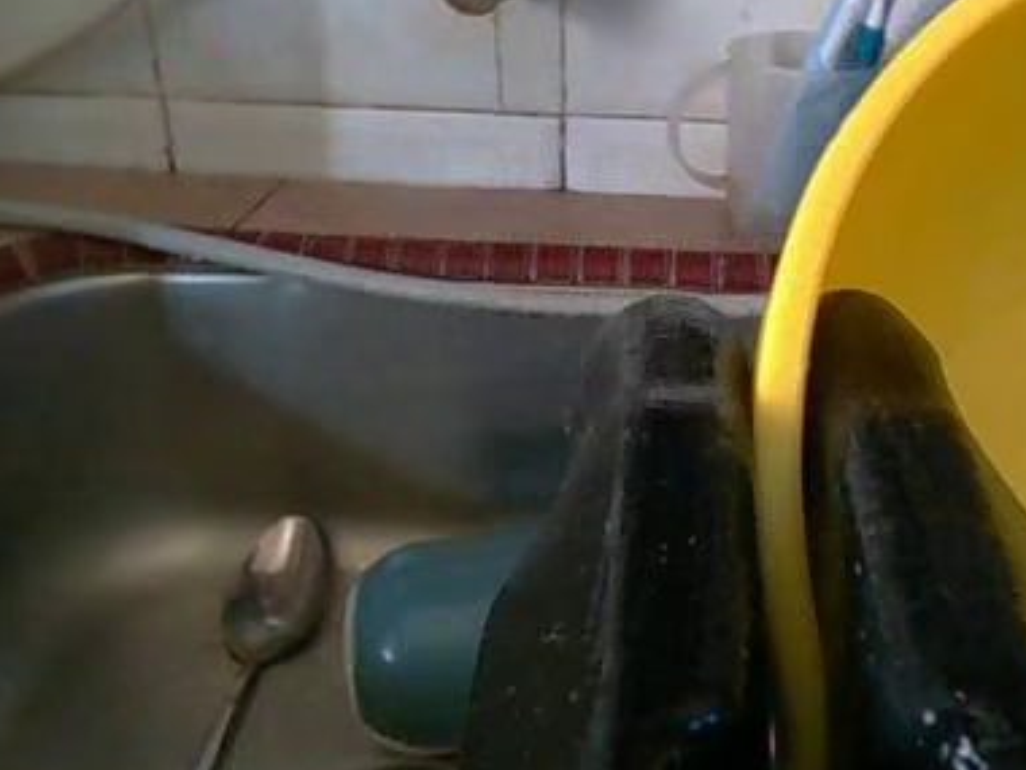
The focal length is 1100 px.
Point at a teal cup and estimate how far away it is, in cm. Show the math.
Location: (438, 630)
Endpoints: (378, 737), (452, 540)
Span in pixels = √((452 - 378)² + (737 - 540)²) = 210 px
Real span ≈ 7.3 cm
Distance = focal length · real span / span in pixels = 1100 · 7.3 / 210 = 38.2 cm
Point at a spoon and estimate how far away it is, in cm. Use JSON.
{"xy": [276, 584], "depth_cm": 47.2}
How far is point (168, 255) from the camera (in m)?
0.453
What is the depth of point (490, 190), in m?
0.516
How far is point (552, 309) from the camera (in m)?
0.432
